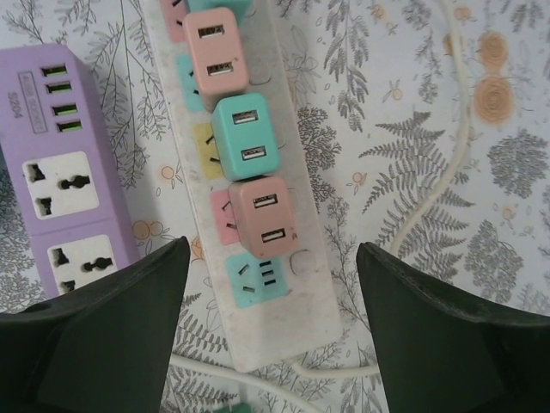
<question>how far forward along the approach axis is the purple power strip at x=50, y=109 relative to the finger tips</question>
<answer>8.0 cm</answer>
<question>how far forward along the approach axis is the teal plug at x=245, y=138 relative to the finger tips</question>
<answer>5.1 cm</answer>
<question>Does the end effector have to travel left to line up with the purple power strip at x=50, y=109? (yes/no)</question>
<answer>Yes</answer>
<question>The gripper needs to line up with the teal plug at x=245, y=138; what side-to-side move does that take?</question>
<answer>Left 1.4 cm</answer>
